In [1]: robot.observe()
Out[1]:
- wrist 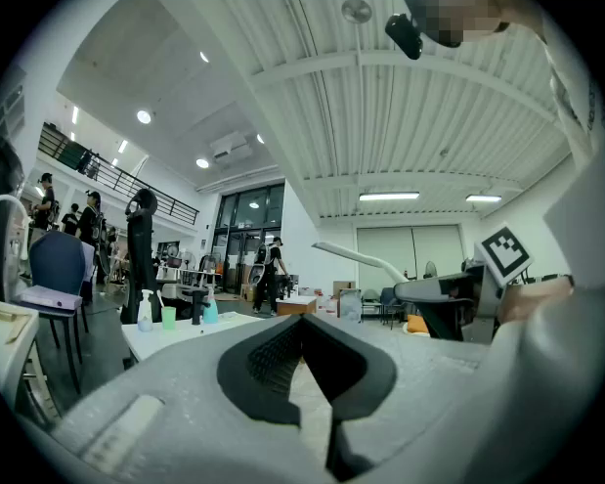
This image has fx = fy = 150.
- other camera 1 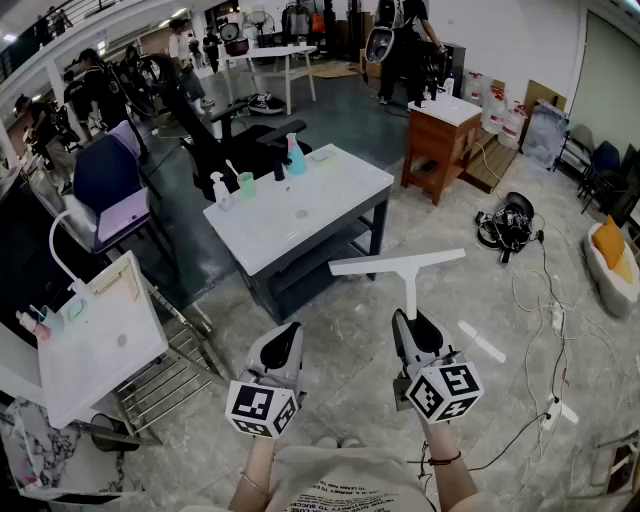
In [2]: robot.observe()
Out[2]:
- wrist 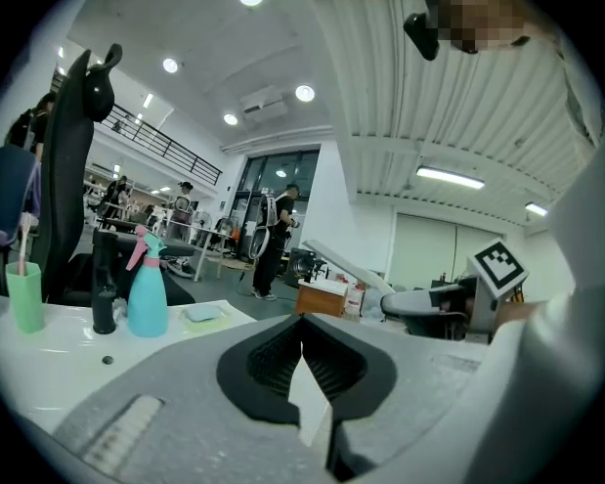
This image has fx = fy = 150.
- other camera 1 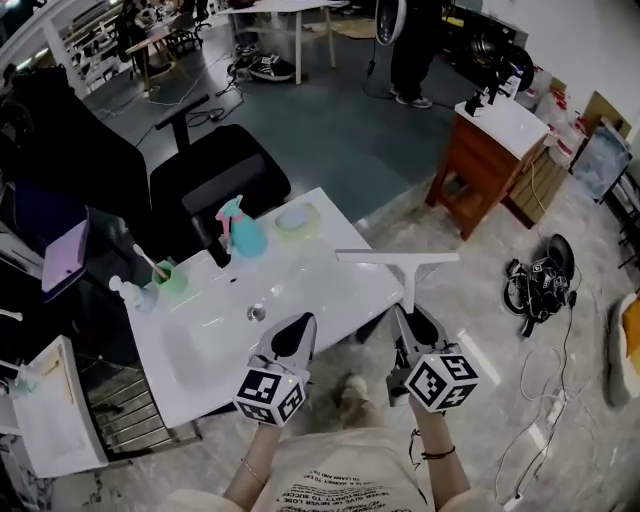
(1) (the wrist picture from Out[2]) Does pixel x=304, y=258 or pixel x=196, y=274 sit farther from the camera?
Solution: pixel x=304, y=258
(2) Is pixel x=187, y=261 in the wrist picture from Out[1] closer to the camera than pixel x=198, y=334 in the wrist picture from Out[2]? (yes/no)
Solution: no
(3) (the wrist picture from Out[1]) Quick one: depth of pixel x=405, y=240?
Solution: 388 centimetres
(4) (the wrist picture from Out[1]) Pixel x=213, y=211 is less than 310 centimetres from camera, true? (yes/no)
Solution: no
